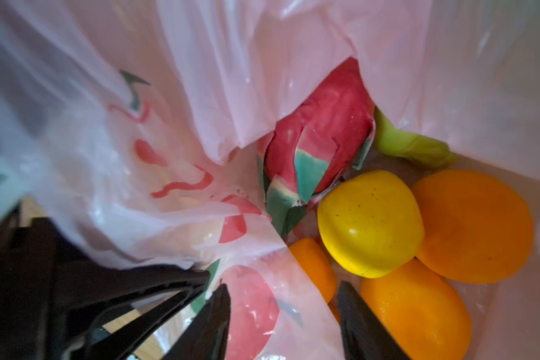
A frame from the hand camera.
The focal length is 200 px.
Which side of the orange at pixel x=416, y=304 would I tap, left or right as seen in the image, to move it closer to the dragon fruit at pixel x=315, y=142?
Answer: right
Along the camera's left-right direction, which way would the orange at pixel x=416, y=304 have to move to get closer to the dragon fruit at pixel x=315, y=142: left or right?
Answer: left
